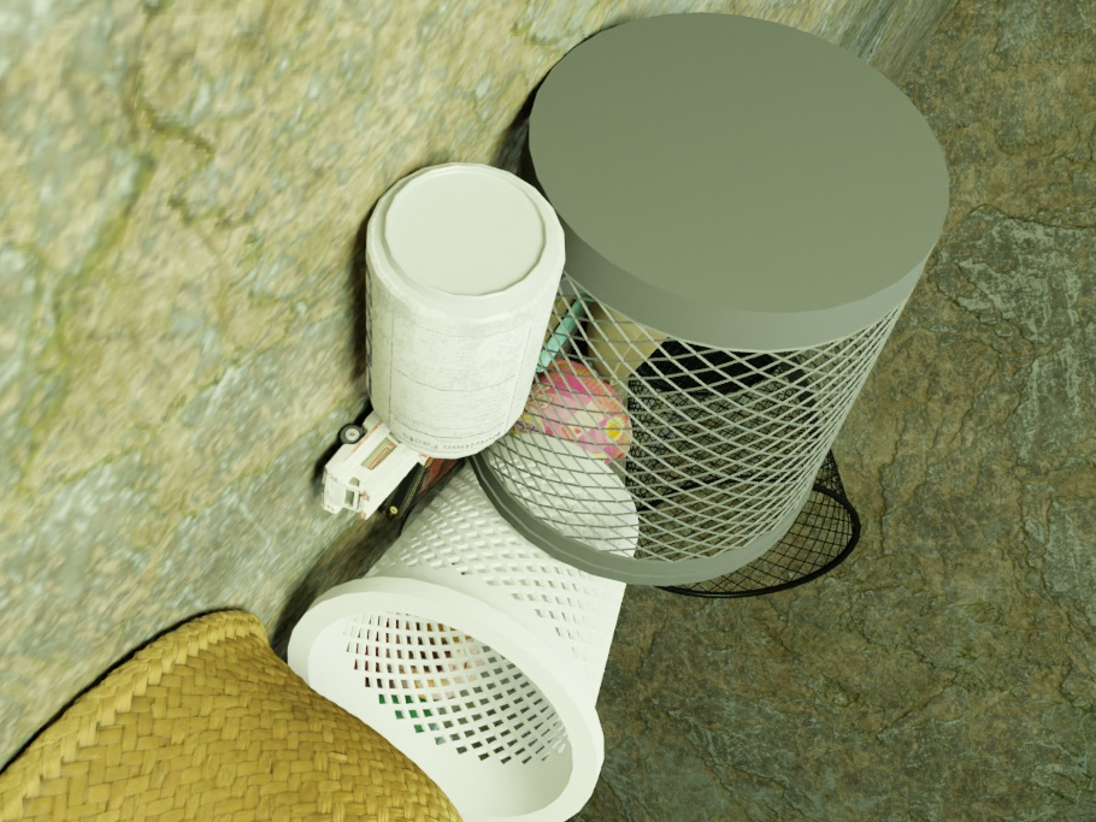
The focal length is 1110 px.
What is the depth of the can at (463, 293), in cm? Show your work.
Edges: (463, 162), (463, 456)
True span ≈ 12.9 cm
Span in pixels = 456 - 162 = 294 px
Distance = focal length × true span / span in pixels = 1110 × 12.9 / 294 = 48.7 cm
